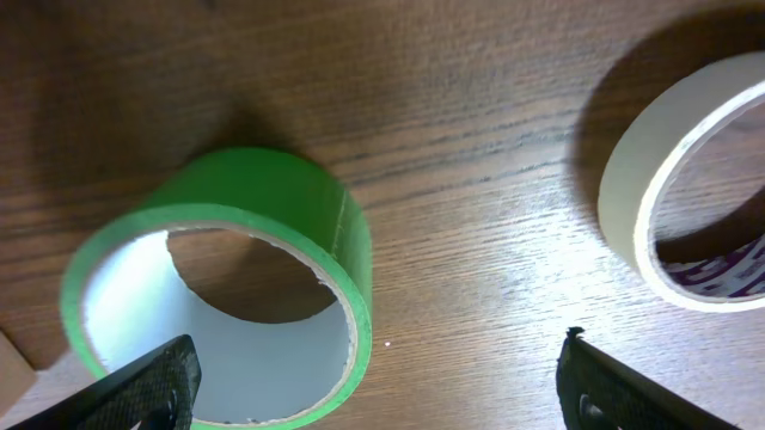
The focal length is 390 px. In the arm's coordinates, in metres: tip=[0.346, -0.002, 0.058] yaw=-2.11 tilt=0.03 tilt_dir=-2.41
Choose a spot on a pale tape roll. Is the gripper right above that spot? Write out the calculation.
Pale tape roll: at (715, 284)
Where the gripper would land: (376, 298)
Gap right in the picture ≈ 0.135 m
Gap up in the picture ≈ -0.018 m (measured parallel to the ground, though from here the point appears above the landing spot)
Picture right, in the arm's axes = (cos(yaw), sin(yaw)) = (cos(-2.11), sin(-2.11)) = (-0.513, -0.858)
Picture up, in the arm's axes = (-sin(yaw), cos(yaw)) = (0.858, -0.513)
Move = gap right × picture right + gap up × picture up = 0.135 × (-0.513, -0.858) + (-0.018) × (0.858, -0.513) = (-0.085, -0.107) m
Target = tip + move = (0.346, -0.002) + (-0.085, -0.107) = (0.261, -0.109) m
Length of the move = √((-0.085)² + (-0.107)²) = 0.137 m
Lined up (within 0.02 m)? 0.137 ≥ 0.02, so no
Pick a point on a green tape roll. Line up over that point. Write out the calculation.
Green tape roll: at (254, 191)
Where the gripper would land: (376, 298)
Gap right in the picture ≈ -0.034 m
Gap up in the picture ≈ 0.031 m
Picture right, in the arm's axes = (cos(yaw), sin(yaw)) = (cos(-2.11), sin(-2.11)) = (-0.513, -0.858)
Picture up, in the arm's axes = (-sin(yaw), cos(yaw)) = (0.858, -0.513)
Move = gap right × picture right + gap up × picture up = -0.034 × (-0.513, -0.858) + 0.031 × (0.858, -0.513) = (0.044, 0.013) m
Target = tip + move = (0.346, -0.002) + (0.044, 0.013) = (0.390, 0.011) m
Length of the move = √(0.044² + 0.013²) = 0.046 m
Lined up already (within 0.02 m)? 0.046 ≥ 0.02, so no
